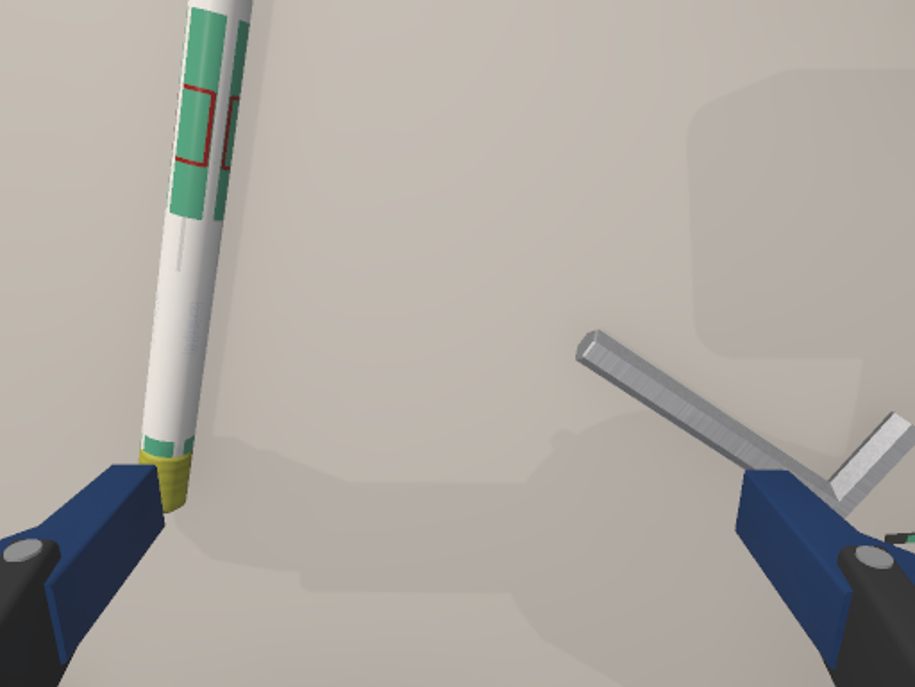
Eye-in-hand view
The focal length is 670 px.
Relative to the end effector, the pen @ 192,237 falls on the left.
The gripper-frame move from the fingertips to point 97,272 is 3 in to the left, 1 in up and 1 in forward.
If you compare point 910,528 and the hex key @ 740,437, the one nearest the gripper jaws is the hex key @ 740,437.
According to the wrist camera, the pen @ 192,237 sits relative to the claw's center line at 2 in up.
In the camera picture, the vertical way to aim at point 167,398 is up.
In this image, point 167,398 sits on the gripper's left.
